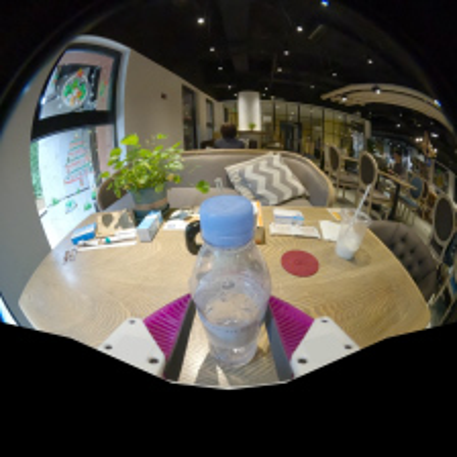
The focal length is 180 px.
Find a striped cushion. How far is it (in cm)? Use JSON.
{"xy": [268, 180], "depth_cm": 122.5}
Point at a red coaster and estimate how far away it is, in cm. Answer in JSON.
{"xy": [302, 264], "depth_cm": 37.1}
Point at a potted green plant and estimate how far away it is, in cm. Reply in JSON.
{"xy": [145, 174], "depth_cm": 47.4}
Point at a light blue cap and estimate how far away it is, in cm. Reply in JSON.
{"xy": [225, 221], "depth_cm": 8.5}
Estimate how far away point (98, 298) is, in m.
0.27
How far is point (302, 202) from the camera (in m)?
1.20
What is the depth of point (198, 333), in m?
0.23
